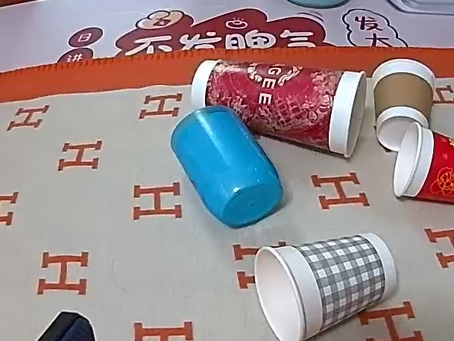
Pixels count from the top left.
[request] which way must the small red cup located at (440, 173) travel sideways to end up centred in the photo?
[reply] left
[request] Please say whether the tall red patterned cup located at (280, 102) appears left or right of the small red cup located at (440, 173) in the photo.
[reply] left
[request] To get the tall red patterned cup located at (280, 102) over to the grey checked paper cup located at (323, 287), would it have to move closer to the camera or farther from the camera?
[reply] closer
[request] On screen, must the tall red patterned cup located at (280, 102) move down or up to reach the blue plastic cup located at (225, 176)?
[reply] down
